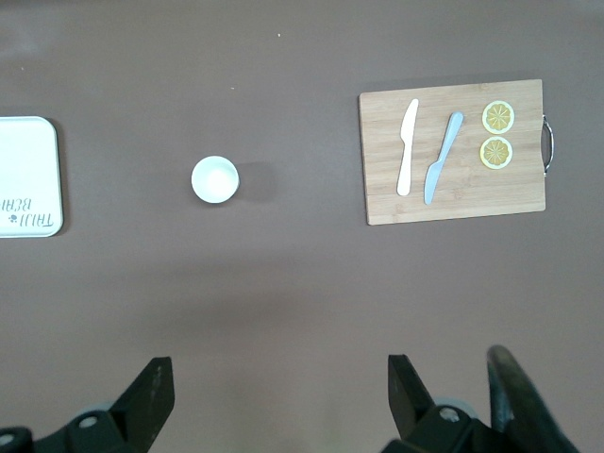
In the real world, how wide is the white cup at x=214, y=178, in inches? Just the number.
3.0

